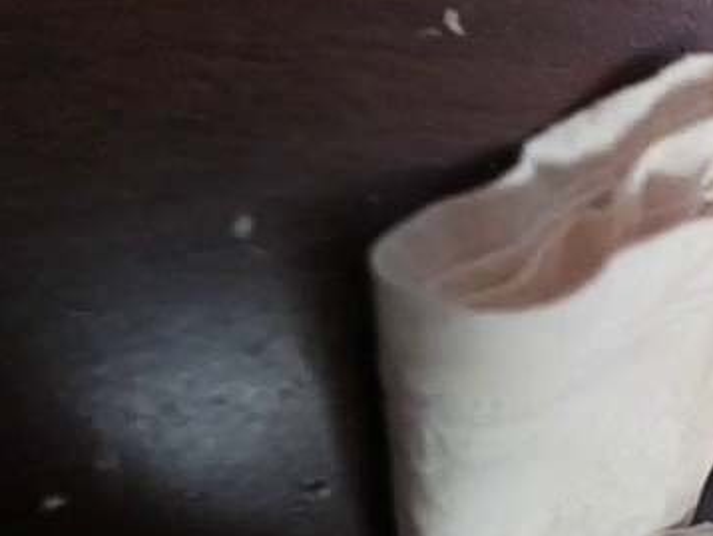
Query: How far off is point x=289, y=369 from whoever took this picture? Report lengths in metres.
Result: 0.078 metres
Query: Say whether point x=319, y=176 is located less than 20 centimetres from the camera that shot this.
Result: yes
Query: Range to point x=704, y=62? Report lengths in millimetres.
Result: 125 millimetres
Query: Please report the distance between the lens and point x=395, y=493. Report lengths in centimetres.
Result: 9.1 centimetres
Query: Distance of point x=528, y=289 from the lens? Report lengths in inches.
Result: 3.5 inches
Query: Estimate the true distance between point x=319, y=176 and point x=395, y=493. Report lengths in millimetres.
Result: 46 millimetres
